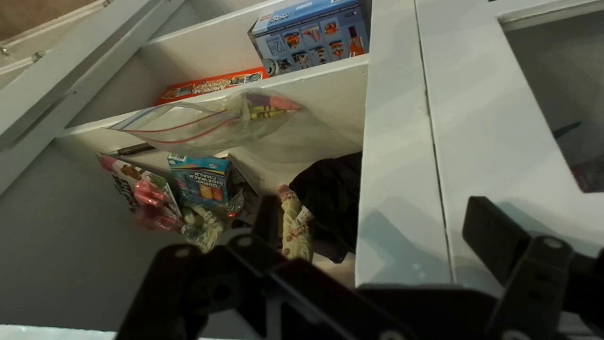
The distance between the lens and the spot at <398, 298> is 9.2 centimeters.
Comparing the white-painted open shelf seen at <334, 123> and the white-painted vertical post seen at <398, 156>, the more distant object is the white-painted open shelf.
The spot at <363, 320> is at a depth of 7.3 centimeters.
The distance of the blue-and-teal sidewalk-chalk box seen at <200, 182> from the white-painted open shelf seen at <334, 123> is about 22.4 centimeters.
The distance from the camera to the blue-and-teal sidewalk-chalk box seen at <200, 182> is 51.9 centimeters.
